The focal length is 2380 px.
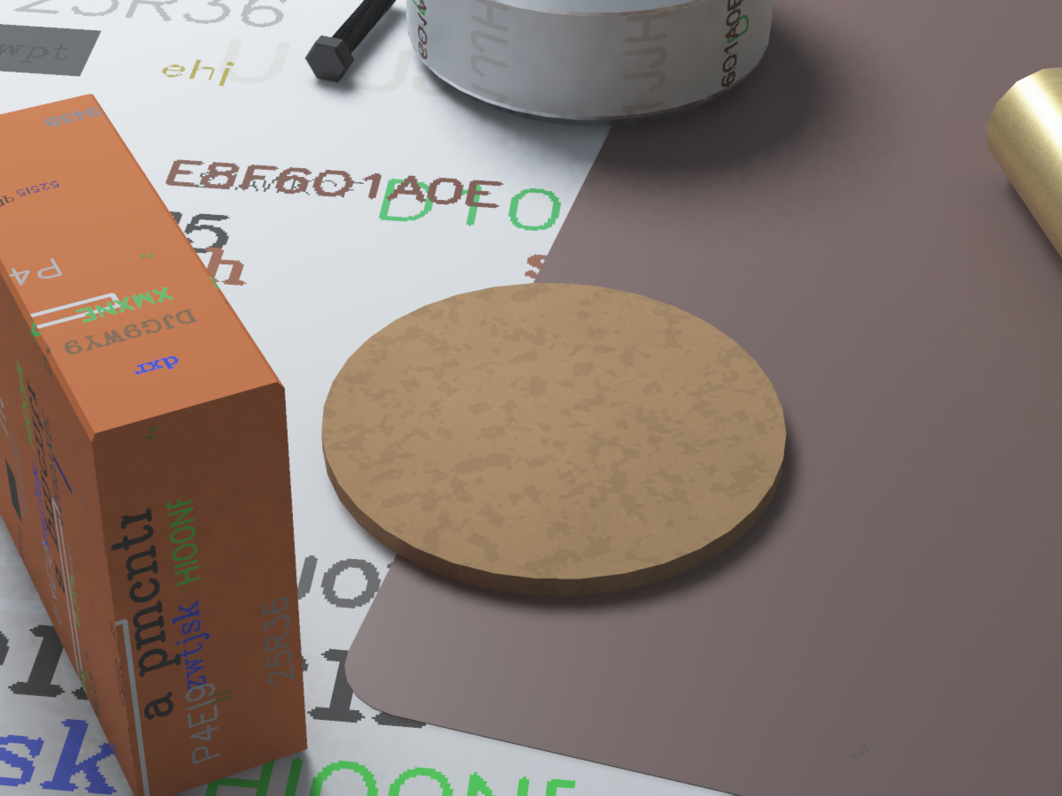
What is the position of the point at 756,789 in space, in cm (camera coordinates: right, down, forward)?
(3.6, 6.2, 37.9)

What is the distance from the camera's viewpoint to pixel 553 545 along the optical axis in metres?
0.417

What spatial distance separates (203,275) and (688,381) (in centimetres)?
12.6

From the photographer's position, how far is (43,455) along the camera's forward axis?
36.6cm

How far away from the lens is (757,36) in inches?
21.16

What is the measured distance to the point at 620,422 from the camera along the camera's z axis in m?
0.444

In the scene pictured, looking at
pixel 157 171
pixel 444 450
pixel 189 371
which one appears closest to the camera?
pixel 189 371

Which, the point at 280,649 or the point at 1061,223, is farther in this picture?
the point at 1061,223

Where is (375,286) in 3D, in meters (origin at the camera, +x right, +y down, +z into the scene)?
(-0.032, -0.023, 0.483)

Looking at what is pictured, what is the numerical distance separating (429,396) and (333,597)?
5.3cm

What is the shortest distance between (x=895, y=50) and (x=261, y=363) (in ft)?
0.862

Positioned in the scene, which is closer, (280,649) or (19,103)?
(280,649)

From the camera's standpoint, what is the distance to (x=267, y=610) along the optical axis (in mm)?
361

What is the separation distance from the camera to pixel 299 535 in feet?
1.392

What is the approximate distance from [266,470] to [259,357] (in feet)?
0.054

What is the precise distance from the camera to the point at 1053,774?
0.382 metres

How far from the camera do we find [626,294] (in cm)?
47.5
